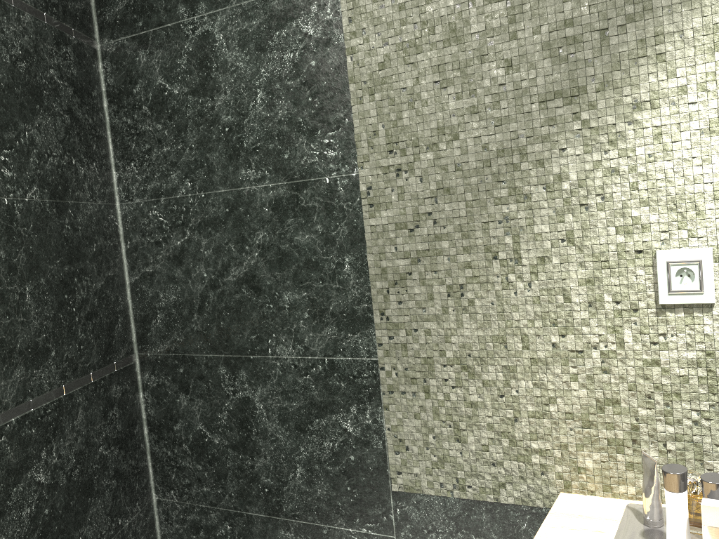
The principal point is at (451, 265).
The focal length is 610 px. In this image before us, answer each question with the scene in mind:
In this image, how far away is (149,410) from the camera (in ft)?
7.41

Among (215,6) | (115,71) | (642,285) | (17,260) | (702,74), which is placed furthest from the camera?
(115,71)

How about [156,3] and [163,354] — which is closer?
[156,3]

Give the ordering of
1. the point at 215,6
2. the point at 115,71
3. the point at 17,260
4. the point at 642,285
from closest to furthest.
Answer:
the point at 642,285
the point at 17,260
the point at 215,6
the point at 115,71

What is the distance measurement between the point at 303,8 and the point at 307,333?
98 centimetres

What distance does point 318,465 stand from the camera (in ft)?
6.42

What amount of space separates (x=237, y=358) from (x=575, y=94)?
4.50 ft

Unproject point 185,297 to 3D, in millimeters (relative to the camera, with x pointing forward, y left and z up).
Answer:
(2124, 921, -114)

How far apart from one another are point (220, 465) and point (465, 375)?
40.4 inches

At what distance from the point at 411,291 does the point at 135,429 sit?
1237mm

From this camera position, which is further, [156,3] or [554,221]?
[156,3]

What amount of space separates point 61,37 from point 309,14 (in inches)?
33.2

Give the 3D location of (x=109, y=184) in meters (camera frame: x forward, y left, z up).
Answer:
(2.18, 1.21, 0.29)

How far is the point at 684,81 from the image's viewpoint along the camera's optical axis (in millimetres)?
1396

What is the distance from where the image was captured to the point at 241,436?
2082 mm

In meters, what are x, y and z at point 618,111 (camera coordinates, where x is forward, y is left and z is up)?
(1.46, -0.40, 0.36)

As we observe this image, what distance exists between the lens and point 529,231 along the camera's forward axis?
159cm

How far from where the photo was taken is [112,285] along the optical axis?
214 cm

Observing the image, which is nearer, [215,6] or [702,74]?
[702,74]

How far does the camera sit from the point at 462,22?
1.60m

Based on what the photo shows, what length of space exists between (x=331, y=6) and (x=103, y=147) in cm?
102

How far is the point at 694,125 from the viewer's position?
139cm

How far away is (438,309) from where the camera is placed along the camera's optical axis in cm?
172
